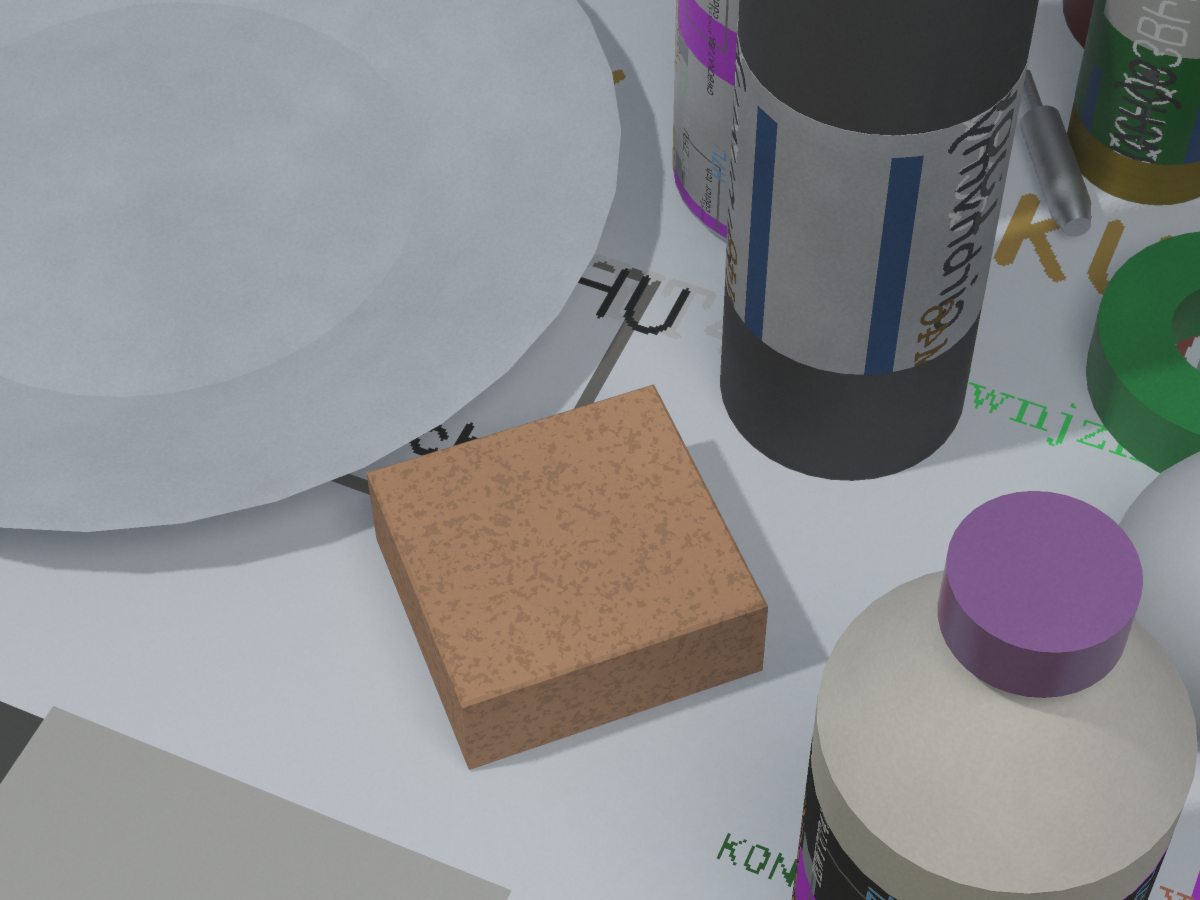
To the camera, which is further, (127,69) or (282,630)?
(127,69)

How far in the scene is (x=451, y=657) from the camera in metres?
0.493

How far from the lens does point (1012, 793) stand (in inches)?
14.56

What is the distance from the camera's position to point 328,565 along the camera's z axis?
54.1 cm

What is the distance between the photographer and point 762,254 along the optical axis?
50.8 centimetres

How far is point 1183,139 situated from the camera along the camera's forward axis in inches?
23.15

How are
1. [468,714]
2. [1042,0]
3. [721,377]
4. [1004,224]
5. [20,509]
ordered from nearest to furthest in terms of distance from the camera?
[468,714], [20,509], [721,377], [1004,224], [1042,0]

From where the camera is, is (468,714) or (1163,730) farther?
(468,714)

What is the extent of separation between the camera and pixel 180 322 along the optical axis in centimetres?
58.1

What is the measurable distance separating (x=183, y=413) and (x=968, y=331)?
0.186 metres

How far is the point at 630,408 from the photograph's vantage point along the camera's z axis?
0.533m

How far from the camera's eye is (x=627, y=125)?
0.627 m

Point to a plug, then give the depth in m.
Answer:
(1055, 163), 0.602 m

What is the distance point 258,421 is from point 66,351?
0.058 m

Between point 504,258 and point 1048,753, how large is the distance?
0.823 feet

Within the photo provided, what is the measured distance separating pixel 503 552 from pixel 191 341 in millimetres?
116

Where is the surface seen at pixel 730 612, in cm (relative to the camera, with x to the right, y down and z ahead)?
(2.8, 3.5, 49.9)

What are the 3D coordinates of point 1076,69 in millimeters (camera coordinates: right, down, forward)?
(130, -104, 638)
